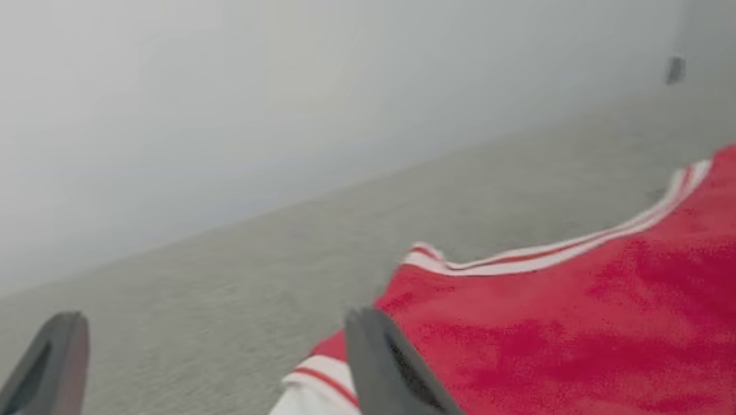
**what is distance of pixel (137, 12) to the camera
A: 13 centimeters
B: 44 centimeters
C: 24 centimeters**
B

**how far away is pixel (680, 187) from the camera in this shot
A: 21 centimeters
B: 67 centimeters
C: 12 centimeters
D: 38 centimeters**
D

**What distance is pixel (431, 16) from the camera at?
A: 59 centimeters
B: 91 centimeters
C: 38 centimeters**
A

